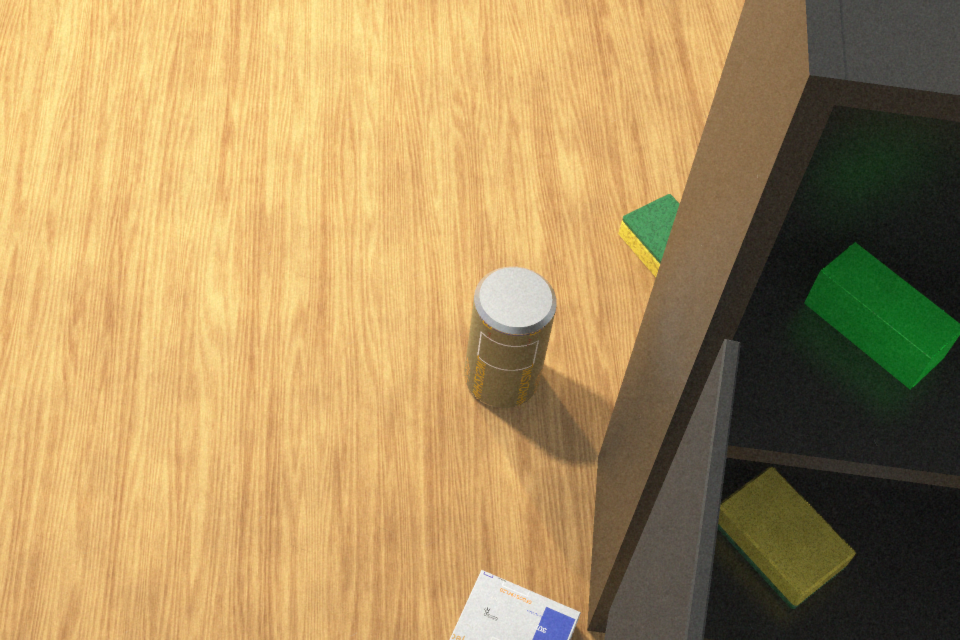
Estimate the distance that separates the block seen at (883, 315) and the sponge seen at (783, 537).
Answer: 0.300 metres.
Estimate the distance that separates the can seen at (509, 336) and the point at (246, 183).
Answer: 0.353 metres.
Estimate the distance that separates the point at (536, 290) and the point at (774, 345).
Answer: 0.277 metres.
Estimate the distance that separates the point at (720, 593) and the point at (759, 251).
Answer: 0.484 metres.
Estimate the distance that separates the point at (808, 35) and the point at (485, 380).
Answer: 0.595 metres.
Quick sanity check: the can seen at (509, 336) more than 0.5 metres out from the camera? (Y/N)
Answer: Y.
